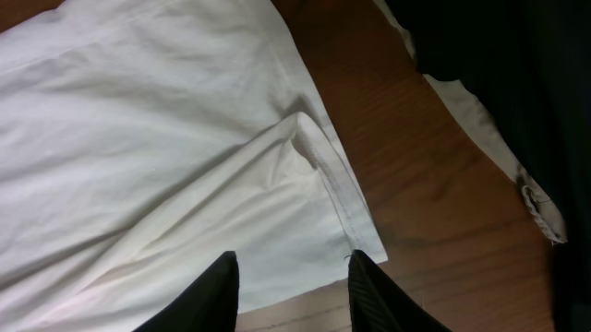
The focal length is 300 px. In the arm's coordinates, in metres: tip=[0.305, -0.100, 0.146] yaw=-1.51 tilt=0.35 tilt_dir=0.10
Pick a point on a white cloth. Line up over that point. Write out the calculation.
White cloth: at (175, 164)
Where the gripper would land: (296, 191)
Gap right in the image ≈ -0.101 m
Gap up in the image ≈ 0.021 m
Image right, in the arm's axes = (cos(yaw), sin(yaw)) = (cos(-1.51), sin(-1.51)) = (0.061, -0.998)
Image up, in the arm's axes = (-sin(yaw), cos(yaw)) = (0.998, 0.061)
Move = gap right × image right + gap up × image up = -0.101 × (0.061, -0.998) + 0.021 × (0.998, 0.061) = (0.015, 0.102) m
Target = tip + move = (0.305, -0.100) + (0.015, 0.102) = (0.320, 0.002) m
Length of the move = √(0.015² + 0.102²) = 0.103 m
Lined up before moving (within 0.02 m)? 0.103 ≥ 0.02, so no
